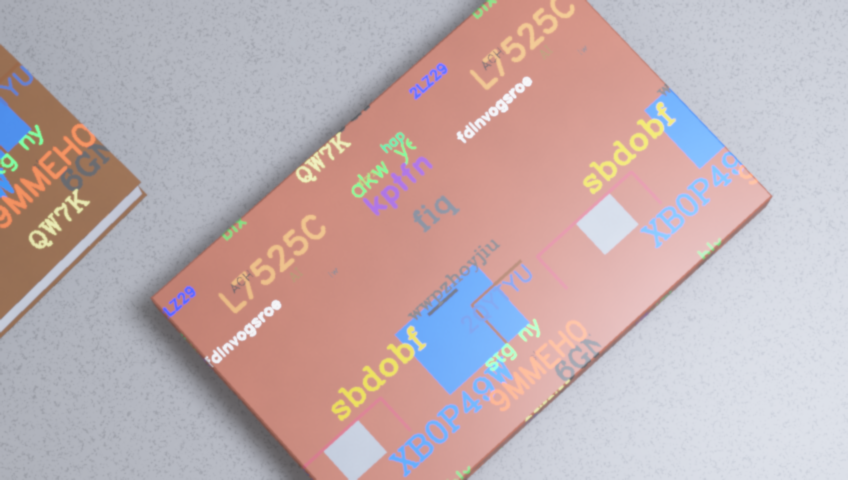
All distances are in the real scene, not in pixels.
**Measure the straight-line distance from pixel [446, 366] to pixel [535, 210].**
That's roughly 0.08 m.

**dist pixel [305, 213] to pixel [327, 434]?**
About 0.10 m, straight-line.

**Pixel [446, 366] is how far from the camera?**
Close to 1.23 m.

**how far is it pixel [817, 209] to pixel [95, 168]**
Just about 0.32 m.

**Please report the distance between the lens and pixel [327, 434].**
Close to 1.23 m.

